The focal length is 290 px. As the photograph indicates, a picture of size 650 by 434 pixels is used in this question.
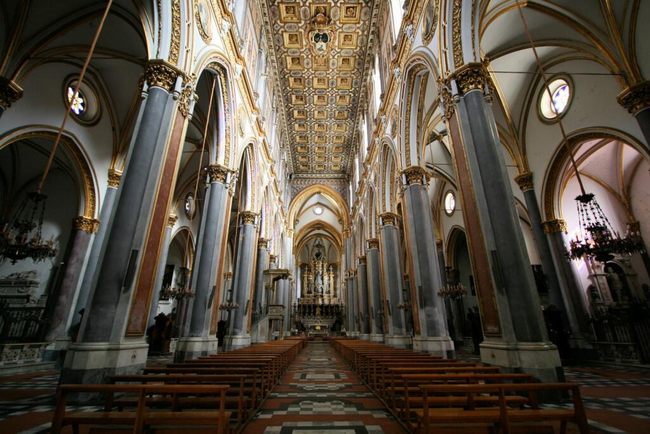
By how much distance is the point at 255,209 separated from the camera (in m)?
13.4

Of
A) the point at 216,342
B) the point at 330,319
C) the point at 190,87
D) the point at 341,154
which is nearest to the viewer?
the point at 190,87

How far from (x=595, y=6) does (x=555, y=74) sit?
2458mm

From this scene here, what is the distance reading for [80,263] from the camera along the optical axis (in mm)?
10281

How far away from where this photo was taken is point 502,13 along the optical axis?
27.2 feet

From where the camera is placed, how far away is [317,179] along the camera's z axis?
2750cm

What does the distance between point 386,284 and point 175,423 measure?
11062 mm

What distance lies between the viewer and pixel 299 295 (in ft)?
113

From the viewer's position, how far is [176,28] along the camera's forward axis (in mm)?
6188

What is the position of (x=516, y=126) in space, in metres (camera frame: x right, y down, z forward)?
(7.69, -3.65, 11.84)

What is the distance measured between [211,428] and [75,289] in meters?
10.4

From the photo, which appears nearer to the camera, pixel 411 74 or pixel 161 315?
pixel 411 74

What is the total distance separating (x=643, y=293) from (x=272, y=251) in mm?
18408

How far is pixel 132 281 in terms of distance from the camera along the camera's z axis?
465 cm

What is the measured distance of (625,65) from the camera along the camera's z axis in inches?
305

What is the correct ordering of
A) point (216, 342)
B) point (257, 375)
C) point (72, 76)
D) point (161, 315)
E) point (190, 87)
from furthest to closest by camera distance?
1. point (161, 315)
2. point (72, 76)
3. point (216, 342)
4. point (190, 87)
5. point (257, 375)

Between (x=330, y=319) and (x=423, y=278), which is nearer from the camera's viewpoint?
(x=423, y=278)

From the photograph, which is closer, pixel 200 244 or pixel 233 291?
pixel 200 244

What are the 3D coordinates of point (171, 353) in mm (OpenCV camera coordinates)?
(-6675, 5918, 12781)

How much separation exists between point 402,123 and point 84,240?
1204 centimetres

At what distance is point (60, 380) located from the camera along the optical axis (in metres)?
4.13

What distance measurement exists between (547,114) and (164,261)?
15738mm

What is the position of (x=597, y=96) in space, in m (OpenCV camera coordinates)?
(8.69, -3.82, 9.39)
